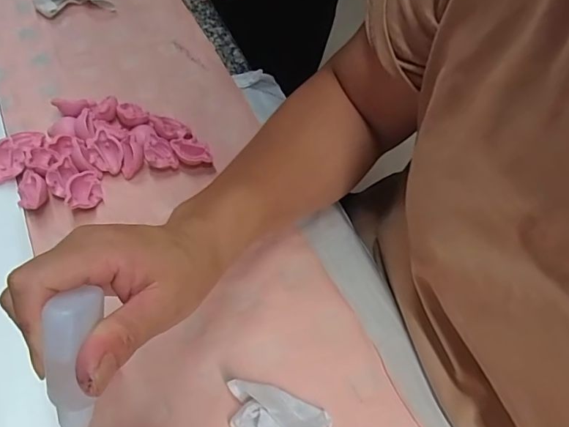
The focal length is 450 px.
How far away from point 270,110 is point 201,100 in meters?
0.066

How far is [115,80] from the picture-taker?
431 millimetres

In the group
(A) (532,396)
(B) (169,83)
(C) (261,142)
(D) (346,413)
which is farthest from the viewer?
(B) (169,83)

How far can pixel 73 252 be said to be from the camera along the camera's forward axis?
0.192 metres

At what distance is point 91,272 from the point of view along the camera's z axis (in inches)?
7.58

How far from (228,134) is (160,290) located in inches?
8.74

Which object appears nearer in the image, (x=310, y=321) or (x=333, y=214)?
(x=310, y=321)

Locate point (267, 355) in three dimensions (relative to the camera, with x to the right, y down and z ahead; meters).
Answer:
(-0.014, 0.099, 0.316)

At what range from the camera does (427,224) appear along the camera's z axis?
287 millimetres

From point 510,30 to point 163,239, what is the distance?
19.0 cm

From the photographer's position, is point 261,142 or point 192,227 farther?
point 261,142

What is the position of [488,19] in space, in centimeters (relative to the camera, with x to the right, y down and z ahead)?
(9.2, -9.0, 23.2)

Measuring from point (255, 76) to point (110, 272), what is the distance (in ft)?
0.937

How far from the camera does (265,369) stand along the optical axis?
312 millimetres

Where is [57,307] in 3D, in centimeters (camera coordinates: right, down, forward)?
(-9.2, 3.8, 17.1)

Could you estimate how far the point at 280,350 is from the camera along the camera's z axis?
319mm

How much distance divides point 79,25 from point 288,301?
373 millimetres

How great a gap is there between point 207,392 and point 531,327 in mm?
191

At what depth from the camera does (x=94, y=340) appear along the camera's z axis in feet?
0.583

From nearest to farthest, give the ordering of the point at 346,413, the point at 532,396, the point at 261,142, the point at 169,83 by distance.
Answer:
1. the point at 532,396
2. the point at 346,413
3. the point at 261,142
4. the point at 169,83

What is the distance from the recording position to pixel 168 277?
0.718ft

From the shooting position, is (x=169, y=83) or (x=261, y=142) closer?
(x=261, y=142)

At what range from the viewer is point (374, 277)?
1.175ft
